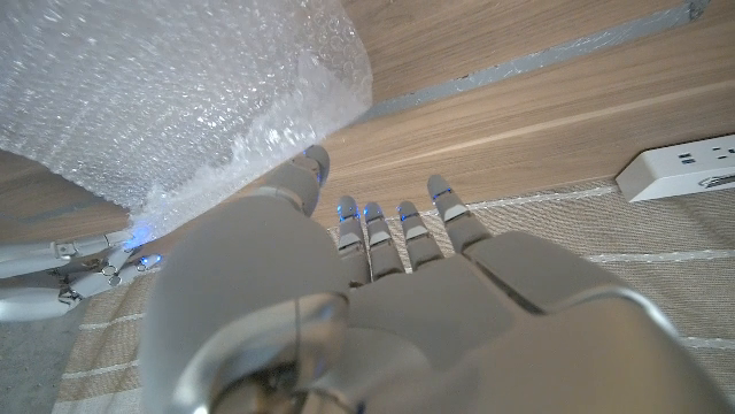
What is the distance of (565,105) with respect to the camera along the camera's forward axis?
29.9 cm

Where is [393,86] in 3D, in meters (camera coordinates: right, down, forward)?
(0.034, -0.124, 0.272)

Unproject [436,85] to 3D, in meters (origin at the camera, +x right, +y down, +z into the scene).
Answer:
(0.080, -0.125, 0.272)

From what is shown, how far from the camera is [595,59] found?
25.1 centimetres

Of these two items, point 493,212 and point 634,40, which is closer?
point 634,40

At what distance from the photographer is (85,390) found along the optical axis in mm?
647

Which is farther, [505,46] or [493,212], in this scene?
[493,212]

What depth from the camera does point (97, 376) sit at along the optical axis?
653 mm

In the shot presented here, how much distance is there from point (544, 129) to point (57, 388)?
1.21 metres

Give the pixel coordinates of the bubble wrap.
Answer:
(149,93)

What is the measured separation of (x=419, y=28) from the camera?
22.3cm

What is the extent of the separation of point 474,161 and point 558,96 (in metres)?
0.12

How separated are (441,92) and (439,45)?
0.168ft

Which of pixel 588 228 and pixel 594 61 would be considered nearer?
pixel 594 61

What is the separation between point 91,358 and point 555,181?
1.15 metres

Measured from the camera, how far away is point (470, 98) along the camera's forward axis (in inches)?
11.33

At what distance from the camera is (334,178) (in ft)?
1.37

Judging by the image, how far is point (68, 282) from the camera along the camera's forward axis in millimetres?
317
